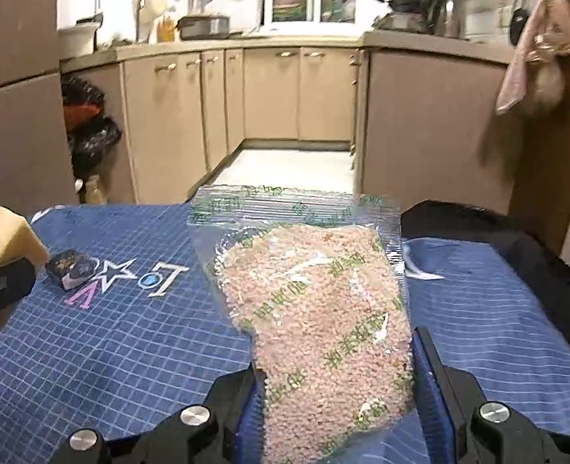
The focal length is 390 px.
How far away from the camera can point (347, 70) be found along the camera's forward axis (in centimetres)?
236.6

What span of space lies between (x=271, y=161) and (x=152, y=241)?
2070 millimetres

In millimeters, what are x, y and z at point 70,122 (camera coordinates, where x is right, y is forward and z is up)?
(-719, 1094, 358)

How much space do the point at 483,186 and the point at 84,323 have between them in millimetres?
1150

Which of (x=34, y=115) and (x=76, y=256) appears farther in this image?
(x=34, y=115)

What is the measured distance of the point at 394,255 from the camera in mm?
126

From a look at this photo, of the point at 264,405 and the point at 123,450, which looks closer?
the point at 123,450

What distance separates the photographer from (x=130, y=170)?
4.257 feet

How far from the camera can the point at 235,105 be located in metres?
2.44

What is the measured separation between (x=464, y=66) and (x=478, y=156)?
0.939 ft

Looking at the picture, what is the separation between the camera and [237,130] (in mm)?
2547

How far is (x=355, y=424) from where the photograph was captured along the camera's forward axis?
9.4 centimetres

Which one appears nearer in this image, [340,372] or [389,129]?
[340,372]

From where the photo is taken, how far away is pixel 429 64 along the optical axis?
969mm

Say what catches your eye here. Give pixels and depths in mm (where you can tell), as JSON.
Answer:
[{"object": "black wrapper", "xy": [71, 267], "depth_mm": 393}, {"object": "bag", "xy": [321, 336], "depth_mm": 107}, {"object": "sponge", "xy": [1, 236]}]

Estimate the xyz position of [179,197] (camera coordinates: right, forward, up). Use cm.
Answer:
(-49.3, 173.4, 16.0)

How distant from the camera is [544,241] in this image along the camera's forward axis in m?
0.92

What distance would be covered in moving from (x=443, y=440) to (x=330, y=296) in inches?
2.24
